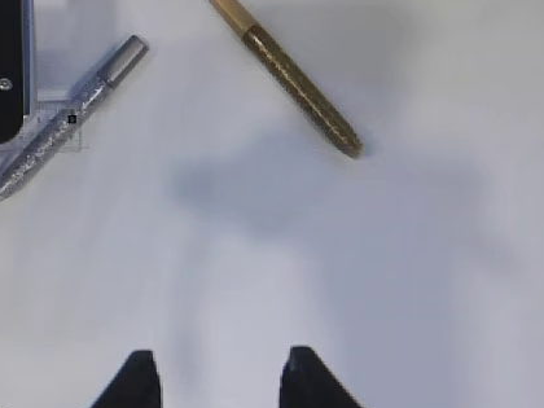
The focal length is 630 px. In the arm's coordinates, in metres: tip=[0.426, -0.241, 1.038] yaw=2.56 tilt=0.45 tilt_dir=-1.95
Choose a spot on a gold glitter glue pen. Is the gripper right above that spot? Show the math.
Gold glitter glue pen: at (319, 109)
Going straight down, the gripper lands at: (249, 282)
Gap right in the picture: about 0.040 m
Gap up in the picture: about 0.101 m
Picture right, in the arm's axes = (cos(yaw), sin(yaw)) = (cos(2.56), sin(2.56)) = (-0.836, 0.549)
Picture up, in the arm's axes = (-sin(yaw), cos(yaw)) = (-0.549, -0.836)
Move = gap right * picture right + gap up * picture up = 0.040 * (-0.836, 0.549) + 0.101 * (-0.549, -0.836) = (-0.089, -0.062) m
Goal = tip + move = (0.426, -0.241) + (-0.089, -0.062) = (0.337, -0.303) m
Distance to move = sqrt((-0.089)^2 + (-0.062)^2) = 0.108 m
Lined up (within 0.02 m)? 0.108 >= 0.02, so no
